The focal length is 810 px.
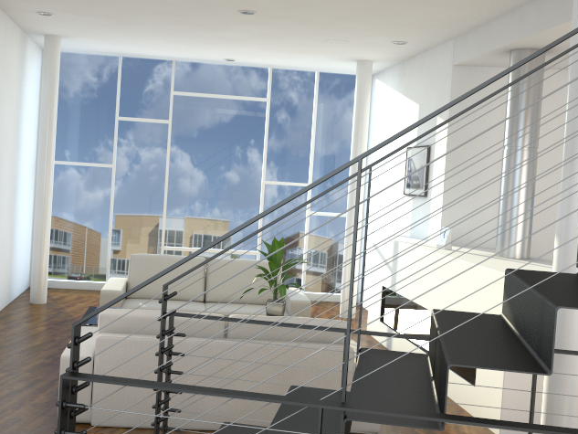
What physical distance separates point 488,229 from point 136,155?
3.78m

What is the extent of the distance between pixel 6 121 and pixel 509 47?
3.92 meters

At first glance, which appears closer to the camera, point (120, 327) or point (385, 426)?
point (120, 327)

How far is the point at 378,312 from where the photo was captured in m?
6.66

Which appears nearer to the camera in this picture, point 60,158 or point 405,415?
point 405,415

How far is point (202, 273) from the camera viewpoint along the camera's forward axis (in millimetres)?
6660

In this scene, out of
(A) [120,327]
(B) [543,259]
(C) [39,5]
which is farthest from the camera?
(C) [39,5]

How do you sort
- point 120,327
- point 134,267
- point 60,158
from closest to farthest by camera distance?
1. point 120,327
2. point 134,267
3. point 60,158

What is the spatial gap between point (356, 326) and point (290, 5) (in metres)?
3.08

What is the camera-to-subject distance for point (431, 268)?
5.45 metres

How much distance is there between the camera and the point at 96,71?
8159 mm

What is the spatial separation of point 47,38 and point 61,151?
56.3 inches

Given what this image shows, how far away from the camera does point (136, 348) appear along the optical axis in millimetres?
3910

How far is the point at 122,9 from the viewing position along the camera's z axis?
576 centimetres

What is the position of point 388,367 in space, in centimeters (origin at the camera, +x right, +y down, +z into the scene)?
(33, 50, 269)

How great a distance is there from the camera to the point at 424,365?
9.10 ft

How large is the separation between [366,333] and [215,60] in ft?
18.1

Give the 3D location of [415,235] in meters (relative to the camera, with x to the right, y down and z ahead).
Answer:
(1.05, 0.15, 6.81)

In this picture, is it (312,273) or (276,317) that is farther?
(312,273)

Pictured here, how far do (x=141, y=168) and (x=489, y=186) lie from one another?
371 cm

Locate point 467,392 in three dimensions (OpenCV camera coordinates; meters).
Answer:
(1.02, 1.00, 4.72)

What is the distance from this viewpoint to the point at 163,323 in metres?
3.05

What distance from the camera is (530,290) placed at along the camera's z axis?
2.36 m
